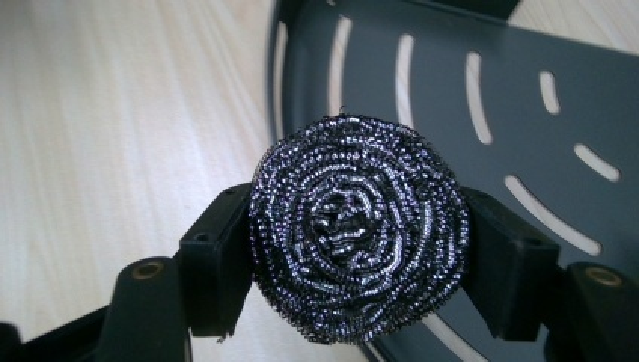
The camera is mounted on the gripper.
is the spot at [535, 275] nearer to camera compared to the spot at [89, 165]
(Y/N) Answer: Y
How much farther from the camera is the spot at [556, 68] than the steel-wool scourer at [359, 236] (mm)? Digits only. Answer: 117
Which of the two, the spot at [410, 308] or the spot at [140, 205], is further from the camera? Answer: spot at [140, 205]
Need depth of the spot at [160, 80] from the camera. Measure in mm. Digits only. Answer: 216
How far off is the spot at [244, 127] from whoever took this picture (mm)? Digits only. Answer: 202
Roughly how far is the spot at [89, 165] from the steel-wool scourer at [359, 236] in the actual scene (mm)? Digits only. Answer: 212
